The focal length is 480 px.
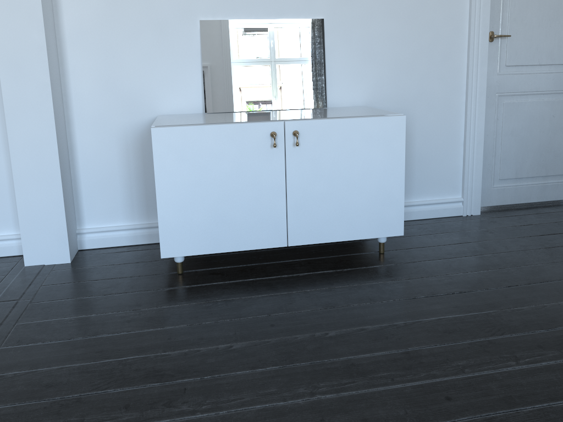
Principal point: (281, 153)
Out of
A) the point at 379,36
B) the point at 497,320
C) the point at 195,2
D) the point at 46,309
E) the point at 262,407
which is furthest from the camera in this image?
the point at 379,36

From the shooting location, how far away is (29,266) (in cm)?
248

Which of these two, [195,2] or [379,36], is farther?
[379,36]

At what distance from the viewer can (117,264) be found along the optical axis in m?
2.50

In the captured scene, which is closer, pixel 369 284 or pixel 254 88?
pixel 369 284

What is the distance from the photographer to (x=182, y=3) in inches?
102

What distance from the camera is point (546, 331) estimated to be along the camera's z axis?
5.84 ft

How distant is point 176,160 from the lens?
7.15ft

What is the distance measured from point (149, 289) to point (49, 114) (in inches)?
39.2

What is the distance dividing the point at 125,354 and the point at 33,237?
108cm

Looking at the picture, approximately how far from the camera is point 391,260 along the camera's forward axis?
244cm

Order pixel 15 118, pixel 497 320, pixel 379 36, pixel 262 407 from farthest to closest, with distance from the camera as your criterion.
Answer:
1. pixel 379 36
2. pixel 15 118
3. pixel 497 320
4. pixel 262 407

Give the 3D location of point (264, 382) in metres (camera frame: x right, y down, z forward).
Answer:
(-0.05, 0.73, 1.53)

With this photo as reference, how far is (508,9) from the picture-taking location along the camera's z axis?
3013 millimetres

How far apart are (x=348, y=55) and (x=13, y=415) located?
226cm

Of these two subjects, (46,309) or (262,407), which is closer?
(262,407)

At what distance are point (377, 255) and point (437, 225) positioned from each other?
637 millimetres

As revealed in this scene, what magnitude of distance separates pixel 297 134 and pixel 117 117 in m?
1.06

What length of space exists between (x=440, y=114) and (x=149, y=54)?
69.0 inches

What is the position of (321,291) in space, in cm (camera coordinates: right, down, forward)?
(18, 61, 214)

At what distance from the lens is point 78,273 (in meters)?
2.40

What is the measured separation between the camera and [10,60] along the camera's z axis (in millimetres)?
2314

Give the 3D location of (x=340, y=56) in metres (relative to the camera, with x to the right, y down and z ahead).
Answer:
(0.34, -0.56, 2.81)
